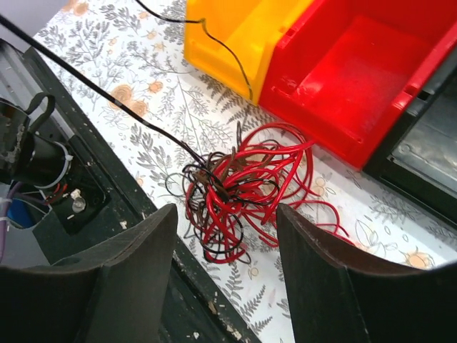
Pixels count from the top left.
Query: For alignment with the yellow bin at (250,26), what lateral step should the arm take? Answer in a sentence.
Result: For the fingers to line up with the yellow bin, the hand should shift 28mm to the right.
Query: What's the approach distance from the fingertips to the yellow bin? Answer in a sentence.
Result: The approach depth from the fingertips to the yellow bin is about 296mm.
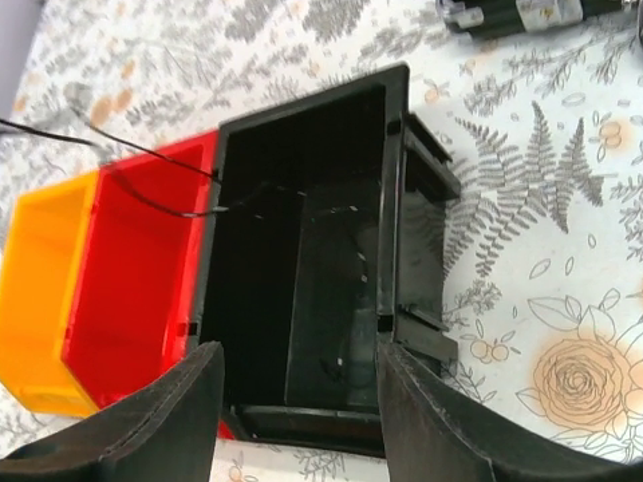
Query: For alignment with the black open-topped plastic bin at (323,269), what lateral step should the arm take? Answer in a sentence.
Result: For the fingers to line up with the black open-topped plastic bin at (323,269), the hand should shift 13mm to the right.
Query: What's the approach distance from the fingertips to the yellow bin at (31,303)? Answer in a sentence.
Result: The approach depth from the fingertips to the yellow bin at (31,303) is about 192mm.
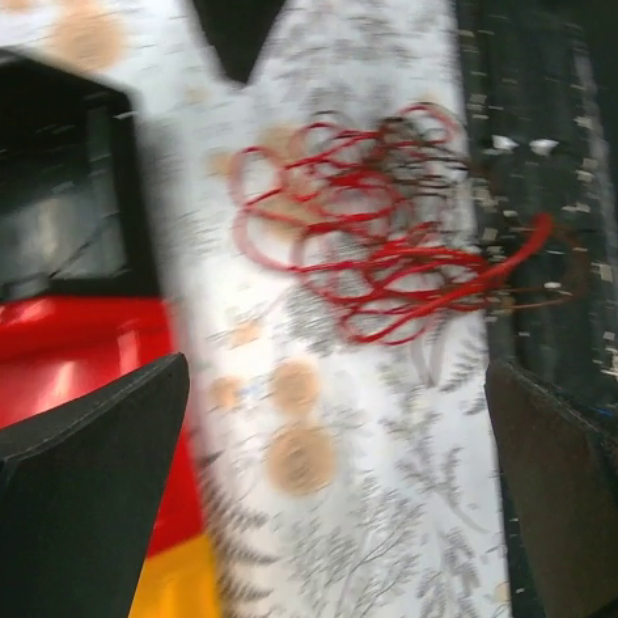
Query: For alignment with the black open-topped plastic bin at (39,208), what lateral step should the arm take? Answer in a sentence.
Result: For the fingers to line up with the black open-topped plastic bin at (39,208), the hand should shift 178mm to the left.
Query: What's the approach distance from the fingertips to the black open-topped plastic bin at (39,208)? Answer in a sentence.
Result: The approach depth from the fingertips to the black open-topped plastic bin at (39,208) is about 155mm.
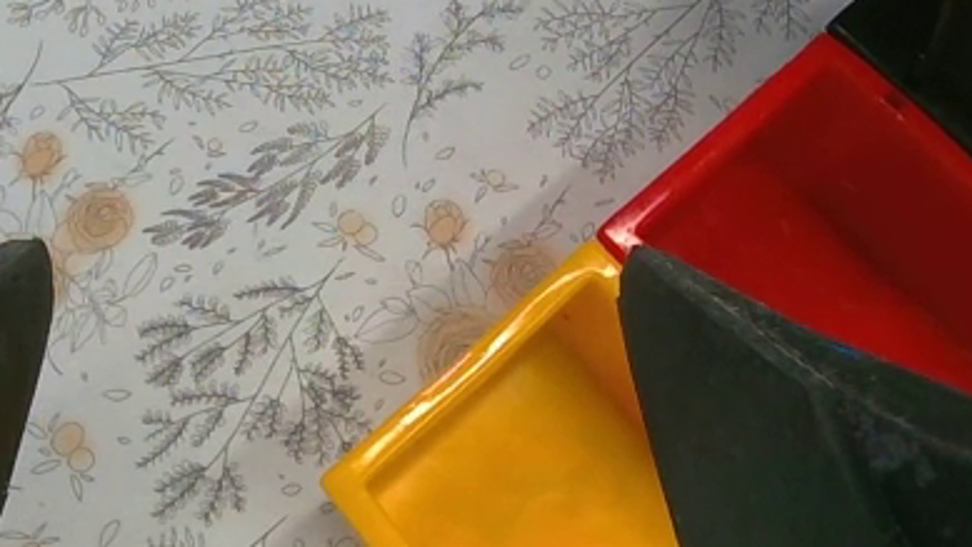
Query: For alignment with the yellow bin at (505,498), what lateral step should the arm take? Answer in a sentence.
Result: For the fingers to line up with the yellow bin, the hand should shift 61mm to the right.
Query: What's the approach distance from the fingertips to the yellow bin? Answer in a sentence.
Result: The approach depth from the fingertips to the yellow bin is about 52mm.
